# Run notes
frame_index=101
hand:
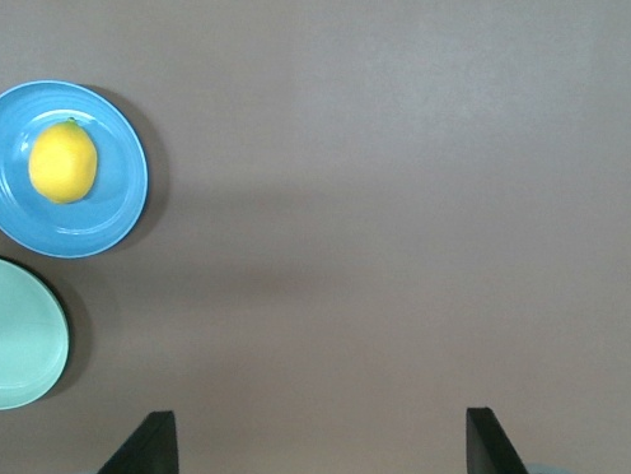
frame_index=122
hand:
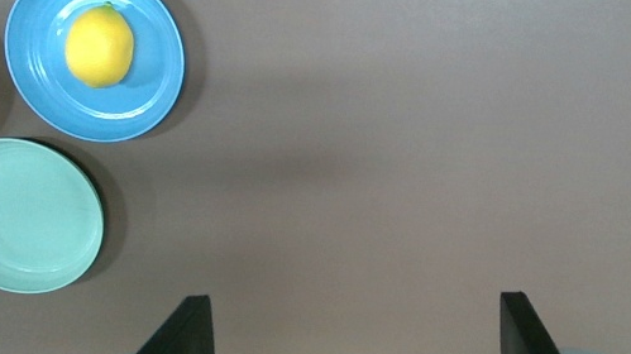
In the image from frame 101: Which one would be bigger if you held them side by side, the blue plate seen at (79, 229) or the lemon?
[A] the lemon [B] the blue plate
[B]

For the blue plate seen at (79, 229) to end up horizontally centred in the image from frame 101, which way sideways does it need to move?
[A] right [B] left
[A]

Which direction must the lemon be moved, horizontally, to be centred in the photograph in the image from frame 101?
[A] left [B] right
[B]

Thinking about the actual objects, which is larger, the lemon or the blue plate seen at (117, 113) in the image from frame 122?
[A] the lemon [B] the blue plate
[B]

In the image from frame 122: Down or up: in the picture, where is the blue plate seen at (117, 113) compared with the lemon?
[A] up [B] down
[B]

